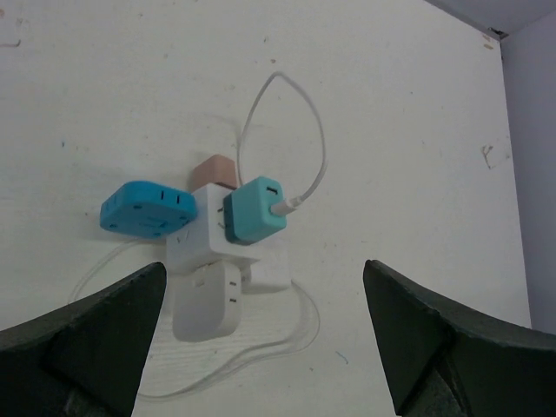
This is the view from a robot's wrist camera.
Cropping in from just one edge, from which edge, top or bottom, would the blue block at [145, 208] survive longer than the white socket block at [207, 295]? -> bottom
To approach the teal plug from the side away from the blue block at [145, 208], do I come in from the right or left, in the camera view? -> right
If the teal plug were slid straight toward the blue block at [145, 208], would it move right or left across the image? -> left
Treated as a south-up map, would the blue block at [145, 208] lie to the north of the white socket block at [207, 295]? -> no
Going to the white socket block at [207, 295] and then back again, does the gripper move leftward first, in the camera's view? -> yes
